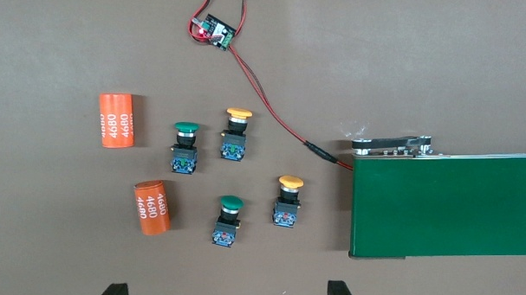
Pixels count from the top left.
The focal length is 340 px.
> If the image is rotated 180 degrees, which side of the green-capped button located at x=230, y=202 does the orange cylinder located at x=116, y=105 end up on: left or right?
right
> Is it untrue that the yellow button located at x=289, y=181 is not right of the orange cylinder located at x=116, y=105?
yes
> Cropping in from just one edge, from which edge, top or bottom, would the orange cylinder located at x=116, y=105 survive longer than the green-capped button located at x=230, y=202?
bottom
